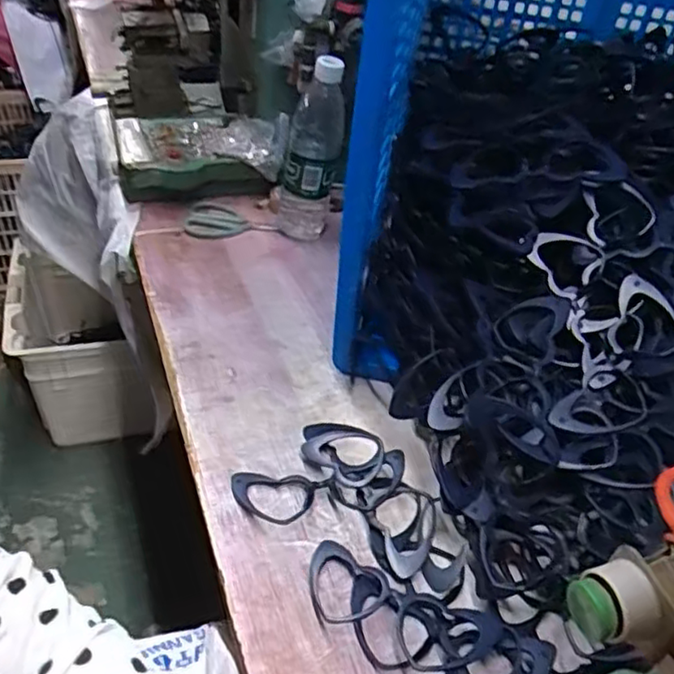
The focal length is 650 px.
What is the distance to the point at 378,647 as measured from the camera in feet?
1.538

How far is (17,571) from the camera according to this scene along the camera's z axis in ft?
1.063

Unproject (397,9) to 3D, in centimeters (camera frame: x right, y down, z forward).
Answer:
(4.6, -24.9, 49.2)

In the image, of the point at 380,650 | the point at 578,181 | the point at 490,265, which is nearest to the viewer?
the point at 380,650

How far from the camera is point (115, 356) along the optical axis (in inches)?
50.17

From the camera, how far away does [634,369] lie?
53.7cm

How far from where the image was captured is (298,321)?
0.757m

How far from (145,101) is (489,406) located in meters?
0.786

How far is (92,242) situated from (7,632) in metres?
1.098

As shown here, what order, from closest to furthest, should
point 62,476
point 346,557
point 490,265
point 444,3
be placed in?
1. point 346,557
2. point 490,265
3. point 444,3
4. point 62,476

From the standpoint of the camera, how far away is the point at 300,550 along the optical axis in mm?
527

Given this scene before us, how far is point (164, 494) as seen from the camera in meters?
1.360

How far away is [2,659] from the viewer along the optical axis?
0.946 ft

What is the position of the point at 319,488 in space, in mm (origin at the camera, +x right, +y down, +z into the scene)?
(-15, 132, 563)

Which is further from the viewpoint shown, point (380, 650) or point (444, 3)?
point (444, 3)

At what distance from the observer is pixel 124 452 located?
1.400 meters

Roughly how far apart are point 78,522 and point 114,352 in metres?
0.390

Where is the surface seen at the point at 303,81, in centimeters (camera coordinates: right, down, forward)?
(-4.4, -33.4, 84.7)

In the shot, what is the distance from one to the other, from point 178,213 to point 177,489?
0.688 meters

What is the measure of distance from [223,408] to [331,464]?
0.127 m

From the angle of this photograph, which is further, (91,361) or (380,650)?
(91,361)

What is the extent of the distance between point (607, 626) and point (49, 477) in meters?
1.436

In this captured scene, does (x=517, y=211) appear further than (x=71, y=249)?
No
